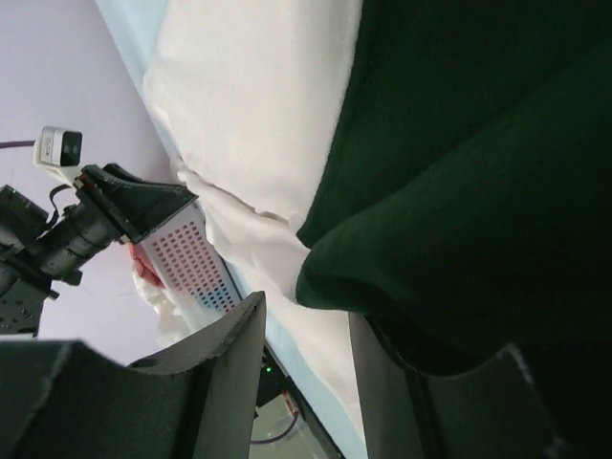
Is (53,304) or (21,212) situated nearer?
(21,212)

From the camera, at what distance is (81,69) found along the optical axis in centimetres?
69.8

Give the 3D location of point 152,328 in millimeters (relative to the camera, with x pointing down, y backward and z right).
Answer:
(238, -921, -391)

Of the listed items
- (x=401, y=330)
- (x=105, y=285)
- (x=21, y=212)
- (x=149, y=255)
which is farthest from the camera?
(x=105, y=285)

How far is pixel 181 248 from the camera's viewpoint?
0.622 m

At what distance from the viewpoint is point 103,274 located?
2.715 ft

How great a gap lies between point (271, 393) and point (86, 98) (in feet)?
2.190

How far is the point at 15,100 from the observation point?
0.665 metres

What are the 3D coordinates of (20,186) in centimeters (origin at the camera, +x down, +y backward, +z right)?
(-8.7, -70.5, -55.3)

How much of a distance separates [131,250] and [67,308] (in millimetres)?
344

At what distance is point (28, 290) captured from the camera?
431mm

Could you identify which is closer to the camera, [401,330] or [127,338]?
[401,330]

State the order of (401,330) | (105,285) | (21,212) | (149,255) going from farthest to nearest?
(105,285) > (149,255) > (21,212) > (401,330)

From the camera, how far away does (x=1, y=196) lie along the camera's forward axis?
40.4 centimetres

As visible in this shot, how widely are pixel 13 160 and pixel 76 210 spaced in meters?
0.387

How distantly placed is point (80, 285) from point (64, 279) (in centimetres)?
39.1

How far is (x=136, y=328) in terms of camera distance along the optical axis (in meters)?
0.900

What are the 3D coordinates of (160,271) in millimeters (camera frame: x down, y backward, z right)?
(63, -611, -246)

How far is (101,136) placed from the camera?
2.451 feet

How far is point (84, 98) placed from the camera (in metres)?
0.714

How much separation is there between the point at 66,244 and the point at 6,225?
6.0 cm

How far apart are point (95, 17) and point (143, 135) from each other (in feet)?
0.729
